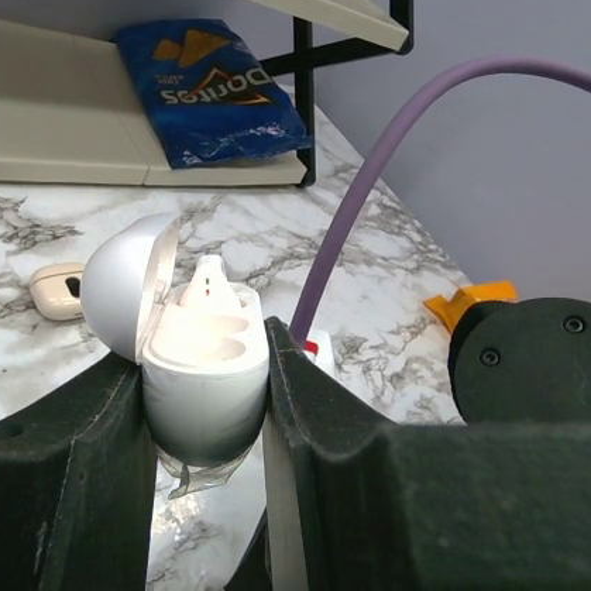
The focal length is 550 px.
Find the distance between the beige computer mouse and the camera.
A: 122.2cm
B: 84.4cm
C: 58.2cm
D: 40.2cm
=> D: 40.2cm
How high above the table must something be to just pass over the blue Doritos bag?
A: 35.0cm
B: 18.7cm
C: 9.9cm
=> C: 9.9cm
